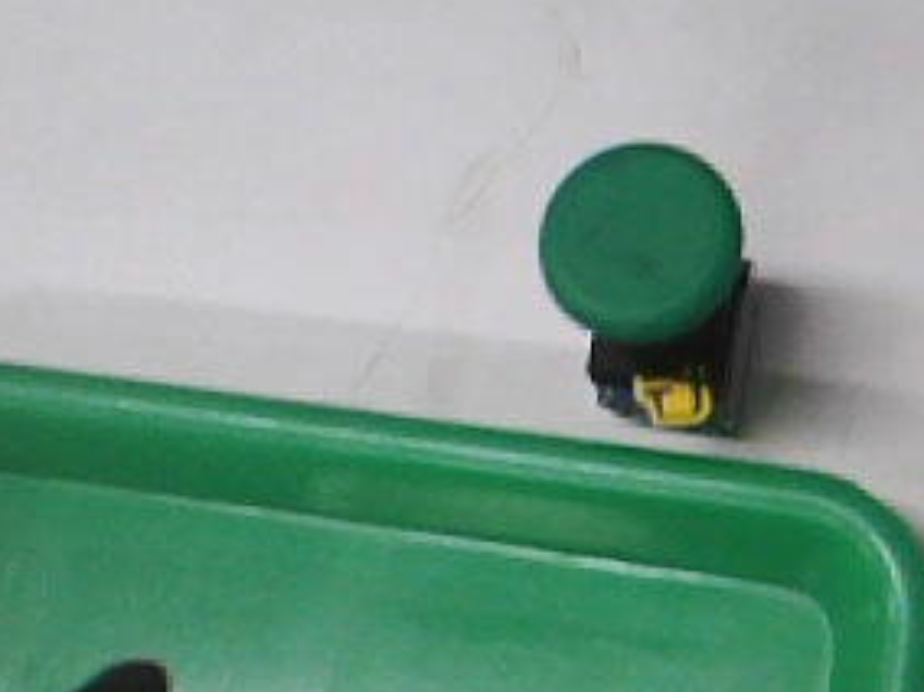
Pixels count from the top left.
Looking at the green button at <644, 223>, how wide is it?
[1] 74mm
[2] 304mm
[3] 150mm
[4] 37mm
4
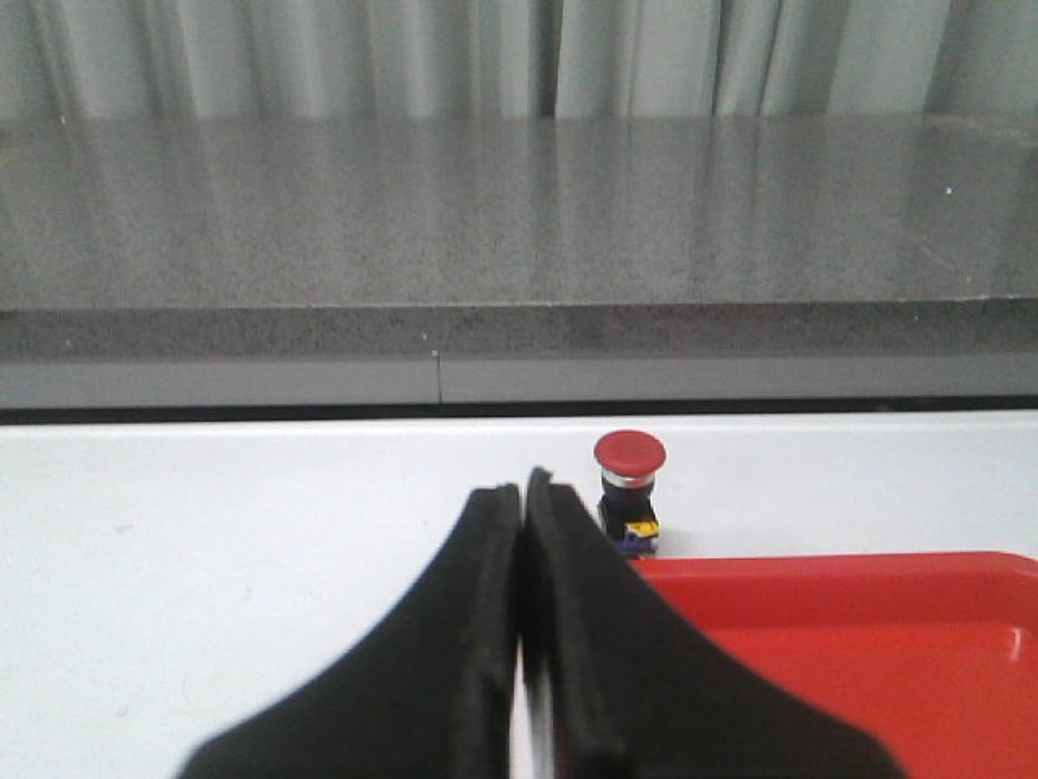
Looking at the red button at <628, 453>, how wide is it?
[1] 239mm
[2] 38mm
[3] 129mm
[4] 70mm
2
